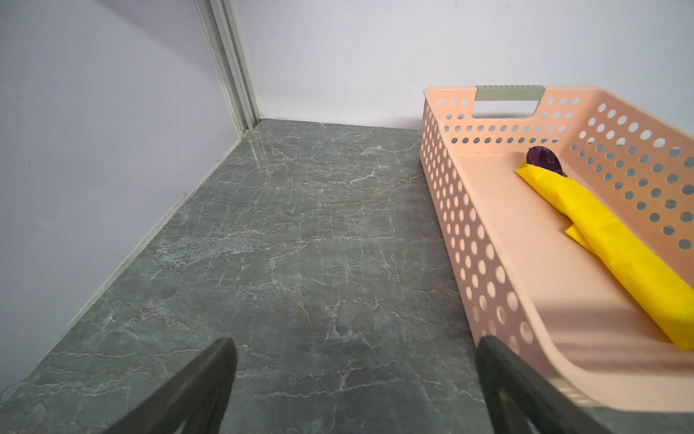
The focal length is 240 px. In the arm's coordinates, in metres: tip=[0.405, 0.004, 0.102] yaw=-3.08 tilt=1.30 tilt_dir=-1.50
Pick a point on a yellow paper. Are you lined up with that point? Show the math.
Yellow paper: at (611, 235)
Spot straight below the gripper: (351, 412)
Error right in the image ≈ 0.230 m
Error up in the image ≈ 0.109 m
Image right, in the arm's axes = (cos(yaw), sin(yaw)) = (cos(-3.08), sin(-3.08)) = (-0.998, -0.062)
Image up, in the arm's axes = (-sin(yaw), cos(yaw)) = (0.062, -0.998)
Move = error right · image right + error up · image up = 0.230 · (-0.998, -0.062) + 0.109 · (0.062, -0.998) = (-0.223, -0.123) m
Goal = tip + move = (0.405, 0.004) + (-0.223, -0.123) = (0.182, -0.119) m
Length of the move = √((-0.223)² + (-0.123)²) = 0.255 m
Lined up (within 0.02 m)? 0.255 ≥ 0.02, so no
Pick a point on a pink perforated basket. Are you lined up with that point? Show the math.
Pink perforated basket: at (543, 297)
Spot straight below the gripper: (351, 412)
Error right in the image ≈ 0.156 m
Error up in the image ≈ 0.067 m
Image right, in the arm's axes = (cos(yaw), sin(yaw)) = (cos(-3.08), sin(-3.08)) = (-0.998, -0.062)
Image up, in the arm's axes = (-sin(yaw), cos(yaw)) = (0.062, -0.998)
Move = error right · image right + error up · image up = 0.156 · (-0.998, -0.062) + 0.067 · (0.062, -0.998) = (-0.152, -0.077) m
Goal = tip + move = (0.405, 0.004) + (-0.152, -0.077) = (0.253, -0.073) m
Length of the move = √((-0.152)² + (-0.077)²) = 0.170 m
Lined up (within 0.02 m)? 0.170 ≥ 0.02, so no
